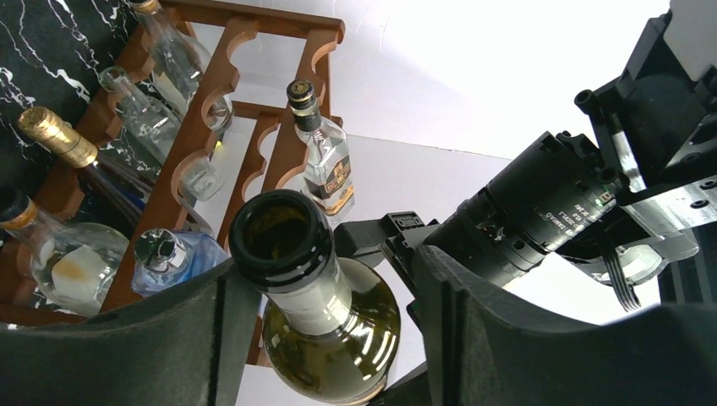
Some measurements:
(1) Looking from the camera, on which side of the wine bottle at pixel x=283, y=241 would you find the bluish bottle at pixel x=173, y=258, right or left?
Solution: Left
(2) If the photo were flipped upside down, which of the wine bottle at pixel x=283, y=241 or the gold-foil-topped bottle at pixel x=55, y=135 would end up nearer the bottom edge?
Solution: The gold-foil-topped bottle
(3) A guess about which side of the gold-foil-topped bottle at pixel x=55, y=135 the wine bottle at pixel x=283, y=241 is on turned out incorrect. Which side was guessed, right or left?
Solution: Left
(4) Does a tool sliding straight from the bluish bottle at pixel x=173, y=258 to the gold-foil-topped bottle at pixel x=55, y=135 move toward the image's left edge?
Solution: Yes
